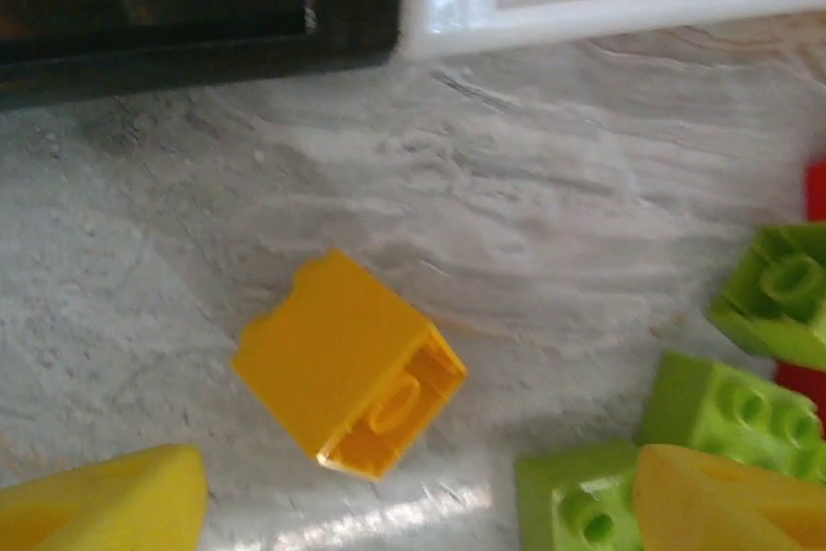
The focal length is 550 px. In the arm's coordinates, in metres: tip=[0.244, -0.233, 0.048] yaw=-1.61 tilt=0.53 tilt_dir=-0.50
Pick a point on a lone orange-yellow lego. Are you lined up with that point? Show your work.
Lone orange-yellow lego: pixel (349, 381)
Going straight down, the gripper lands at: (393, 442)
Gap right in the picture ≈ -0.011 m
Gap up in the picture ≈ 0.015 m
Picture right, in the arm's axes = (cos(yaw), sin(yaw)) = (cos(-1.61), sin(-1.61)) = (-0.039, -0.999)
Picture up, in the arm's axes = (-sin(yaw), cos(yaw)) = (0.999, -0.039)
Move = gap right * picture right + gap up * picture up = -0.011 * (-0.039, -0.999) + 0.015 * (0.999, -0.039) = (0.015, 0.010) m
New position = tip + move = (0.244, -0.233) + (0.015, 0.010) = (0.259, -0.223) m
Length of the move = sqrt(0.015^2 + 0.010^2) = 0.018 m
Lined up (within 0.02 m)? 0.018 < 0.02, so yes
